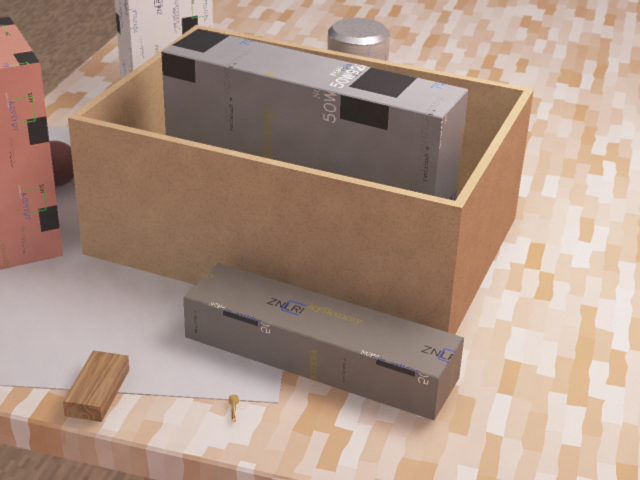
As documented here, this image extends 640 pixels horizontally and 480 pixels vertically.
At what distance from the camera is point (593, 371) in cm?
77.3

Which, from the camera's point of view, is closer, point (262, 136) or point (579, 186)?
point (262, 136)

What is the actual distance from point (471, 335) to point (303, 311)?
131 millimetres

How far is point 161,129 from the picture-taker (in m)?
0.939

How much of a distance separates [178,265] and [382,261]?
16.9cm

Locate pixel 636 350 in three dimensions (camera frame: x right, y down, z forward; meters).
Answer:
(0.227, 0.079, 0.794)

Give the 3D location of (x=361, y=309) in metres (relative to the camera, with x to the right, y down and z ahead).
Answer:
(0.029, 0.048, 0.763)

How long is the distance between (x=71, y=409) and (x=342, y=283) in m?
0.207

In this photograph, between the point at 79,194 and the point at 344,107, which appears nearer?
the point at 344,107

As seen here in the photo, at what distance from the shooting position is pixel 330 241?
30.48 inches

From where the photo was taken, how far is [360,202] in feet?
2.454

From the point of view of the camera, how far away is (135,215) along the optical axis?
2.736 feet

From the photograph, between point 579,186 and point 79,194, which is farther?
point 579,186

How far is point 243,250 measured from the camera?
0.810 m

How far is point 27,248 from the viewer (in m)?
0.856

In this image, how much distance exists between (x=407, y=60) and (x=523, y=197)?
0.992ft

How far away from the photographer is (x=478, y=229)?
79.1 centimetres
